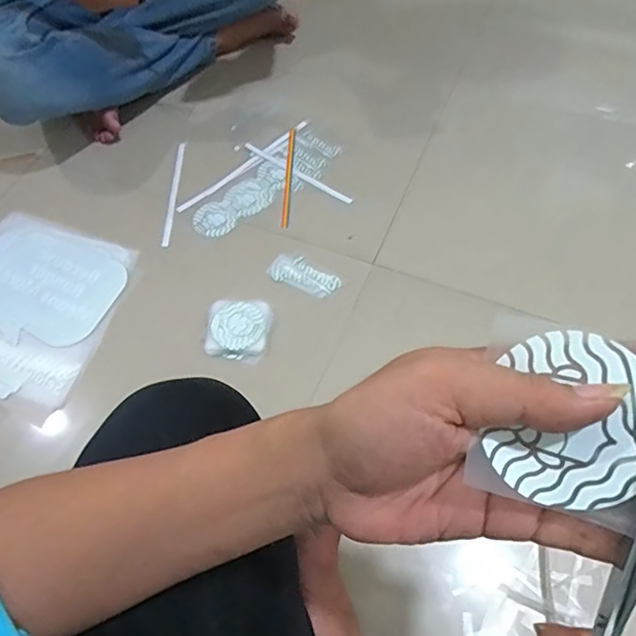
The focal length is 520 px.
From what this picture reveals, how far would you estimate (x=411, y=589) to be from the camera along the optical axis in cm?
54.5

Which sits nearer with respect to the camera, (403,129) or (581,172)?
(581,172)

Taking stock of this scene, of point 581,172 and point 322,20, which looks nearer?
point 581,172

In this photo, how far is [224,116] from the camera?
3.027ft

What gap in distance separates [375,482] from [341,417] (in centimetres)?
2.9

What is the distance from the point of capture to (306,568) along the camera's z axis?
466 millimetres

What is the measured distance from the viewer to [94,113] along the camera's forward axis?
33.22 inches

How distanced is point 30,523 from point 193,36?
0.886 m

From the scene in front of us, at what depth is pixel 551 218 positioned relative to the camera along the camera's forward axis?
2.450 feet

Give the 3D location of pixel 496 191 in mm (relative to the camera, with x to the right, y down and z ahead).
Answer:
(267, -190, 779)

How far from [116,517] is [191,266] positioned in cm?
52.0

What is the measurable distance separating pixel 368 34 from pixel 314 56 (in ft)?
0.439

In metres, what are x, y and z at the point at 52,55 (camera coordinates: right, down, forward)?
(-0.376, -0.372, 0.736)

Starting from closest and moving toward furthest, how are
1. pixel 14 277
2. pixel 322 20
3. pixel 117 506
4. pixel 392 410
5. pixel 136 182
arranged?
pixel 392 410
pixel 117 506
pixel 14 277
pixel 136 182
pixel 322 20

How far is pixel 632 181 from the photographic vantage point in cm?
74.9

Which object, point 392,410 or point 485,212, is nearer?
point 392,410

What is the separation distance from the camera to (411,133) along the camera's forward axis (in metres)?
0.863

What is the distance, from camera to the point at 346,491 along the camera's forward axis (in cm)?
22.4

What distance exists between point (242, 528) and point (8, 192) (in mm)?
789

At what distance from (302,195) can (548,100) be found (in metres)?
0.445

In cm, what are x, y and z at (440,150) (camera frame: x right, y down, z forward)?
(19.7, -26.9, 83.4)

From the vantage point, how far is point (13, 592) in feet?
0.931

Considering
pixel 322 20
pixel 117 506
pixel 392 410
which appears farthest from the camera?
pixel 322 20
